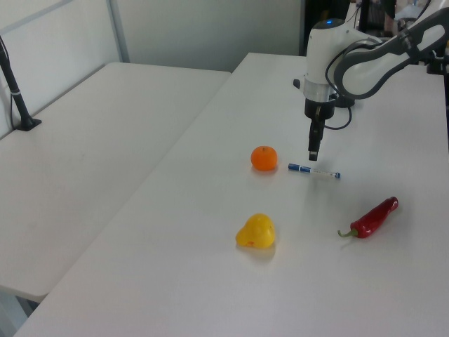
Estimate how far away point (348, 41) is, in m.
0.952
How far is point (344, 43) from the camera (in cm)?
95.4
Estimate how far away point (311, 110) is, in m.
1.061
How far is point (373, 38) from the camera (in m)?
0.955
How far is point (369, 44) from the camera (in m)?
0.923
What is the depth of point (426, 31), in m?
0.812
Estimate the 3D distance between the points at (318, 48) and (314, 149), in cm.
25.2
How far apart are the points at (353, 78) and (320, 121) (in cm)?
20.2
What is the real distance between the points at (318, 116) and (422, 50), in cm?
29.4
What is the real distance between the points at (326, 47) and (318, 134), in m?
0.212
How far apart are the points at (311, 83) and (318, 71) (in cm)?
3.3
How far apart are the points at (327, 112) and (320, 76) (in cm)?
10.3
